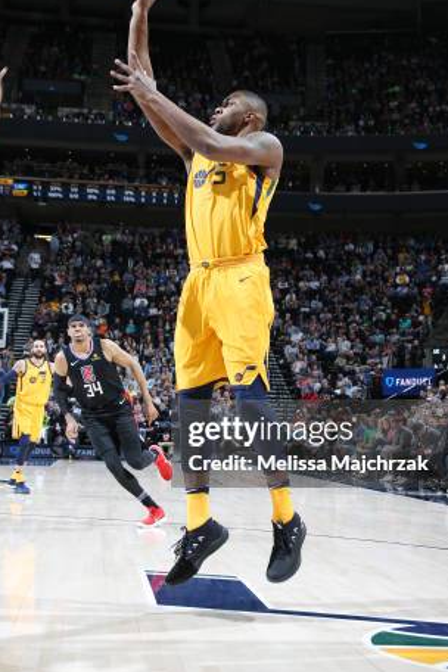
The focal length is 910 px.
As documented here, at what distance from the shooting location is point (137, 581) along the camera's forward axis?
5848mm

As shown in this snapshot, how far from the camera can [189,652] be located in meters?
3.98

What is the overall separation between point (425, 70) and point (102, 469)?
73.0 ft

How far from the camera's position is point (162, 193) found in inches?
1211

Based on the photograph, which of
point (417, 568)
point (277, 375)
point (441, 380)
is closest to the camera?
point (417, 568)

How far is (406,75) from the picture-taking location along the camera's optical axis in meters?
34.0

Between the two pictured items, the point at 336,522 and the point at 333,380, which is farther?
the point at 333,380

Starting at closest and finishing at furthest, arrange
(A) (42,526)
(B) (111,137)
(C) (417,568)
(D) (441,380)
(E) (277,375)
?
(C) (417,568), (A) (42,526), (D) (441,380), (E) (277,375), (B) (111,137)

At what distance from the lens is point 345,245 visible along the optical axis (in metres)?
32.0

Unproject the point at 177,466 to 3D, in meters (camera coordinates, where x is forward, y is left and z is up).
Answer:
(17.45, 0.88, -2.48)

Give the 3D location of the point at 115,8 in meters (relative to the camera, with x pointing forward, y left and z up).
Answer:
(35.05, 4.24, 12.82)

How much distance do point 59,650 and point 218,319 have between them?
164 cm

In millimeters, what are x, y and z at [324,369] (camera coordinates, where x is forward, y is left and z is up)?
(25291, -2810, -919)

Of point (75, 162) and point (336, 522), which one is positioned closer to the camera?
point (336, 522)

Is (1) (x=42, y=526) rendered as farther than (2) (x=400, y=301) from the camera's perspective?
No

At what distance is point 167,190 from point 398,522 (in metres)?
22.1

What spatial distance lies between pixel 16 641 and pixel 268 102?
106 ft

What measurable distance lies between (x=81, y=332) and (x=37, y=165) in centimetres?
2418

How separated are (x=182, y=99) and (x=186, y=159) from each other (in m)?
29.4

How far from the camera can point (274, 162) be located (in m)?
4.39

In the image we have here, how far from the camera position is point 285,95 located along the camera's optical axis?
34564 millimetres

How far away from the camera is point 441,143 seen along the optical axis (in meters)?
31.2

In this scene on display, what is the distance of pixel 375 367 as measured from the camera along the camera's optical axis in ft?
79.1
